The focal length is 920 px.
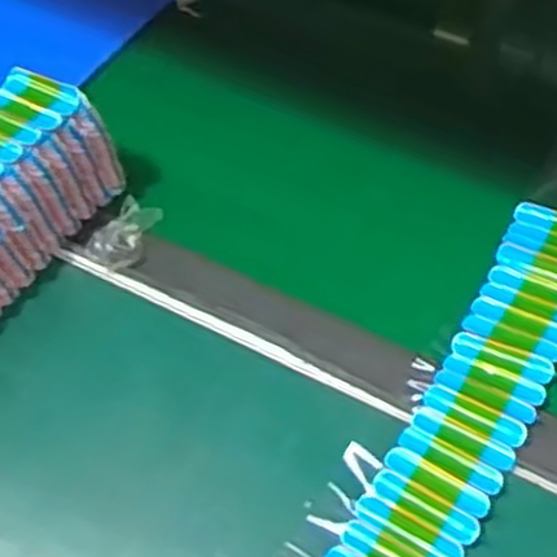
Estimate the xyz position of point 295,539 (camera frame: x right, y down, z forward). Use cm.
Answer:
(1.1, 13.9, 50.5)

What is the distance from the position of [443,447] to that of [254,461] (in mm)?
108

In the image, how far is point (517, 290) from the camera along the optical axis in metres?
0.576

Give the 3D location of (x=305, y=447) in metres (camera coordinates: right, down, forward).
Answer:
(0.017, 0.095, 0.532)

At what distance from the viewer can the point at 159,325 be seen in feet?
1.940

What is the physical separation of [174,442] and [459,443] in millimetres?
166

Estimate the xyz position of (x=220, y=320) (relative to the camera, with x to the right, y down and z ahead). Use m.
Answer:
(-0.034, 0.026, 0.589)

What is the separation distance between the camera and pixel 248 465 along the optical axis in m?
0.540

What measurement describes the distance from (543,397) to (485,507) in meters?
0.076

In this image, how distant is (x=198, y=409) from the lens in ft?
1.857

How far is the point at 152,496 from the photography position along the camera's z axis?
54.8 centimetres

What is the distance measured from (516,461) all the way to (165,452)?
0.203 metres

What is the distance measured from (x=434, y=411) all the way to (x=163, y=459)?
0.159 m

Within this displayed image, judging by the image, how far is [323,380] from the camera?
557 mm

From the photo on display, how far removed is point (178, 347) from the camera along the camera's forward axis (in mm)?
583

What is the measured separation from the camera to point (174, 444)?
0.559 m

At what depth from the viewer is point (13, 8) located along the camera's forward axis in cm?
81.7
